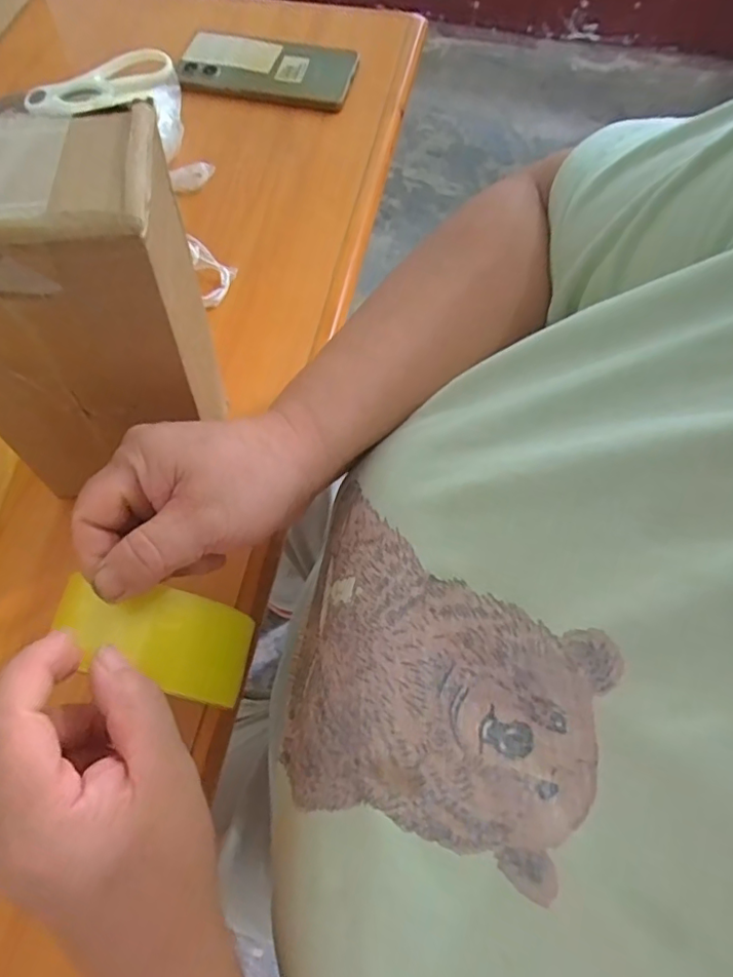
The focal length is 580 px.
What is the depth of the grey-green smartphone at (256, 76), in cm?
53.0
